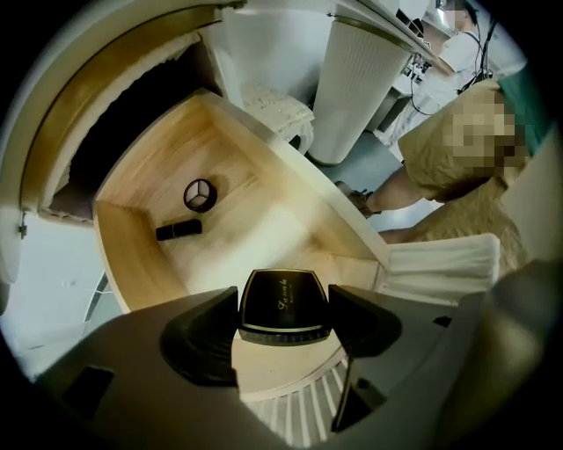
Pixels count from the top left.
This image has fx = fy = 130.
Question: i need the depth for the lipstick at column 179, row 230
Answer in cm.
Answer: 16.3 centimetres.

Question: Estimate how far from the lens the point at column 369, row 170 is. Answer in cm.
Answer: 78.9 centimetres.

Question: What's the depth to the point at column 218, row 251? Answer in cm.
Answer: 17.3 centimetres.

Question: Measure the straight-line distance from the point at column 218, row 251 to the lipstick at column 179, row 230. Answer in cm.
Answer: 6.6 centimetres.

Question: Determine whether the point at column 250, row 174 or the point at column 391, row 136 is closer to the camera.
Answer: The point at column 250, row 174.

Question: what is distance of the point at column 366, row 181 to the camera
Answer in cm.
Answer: 77.8 centimetres.

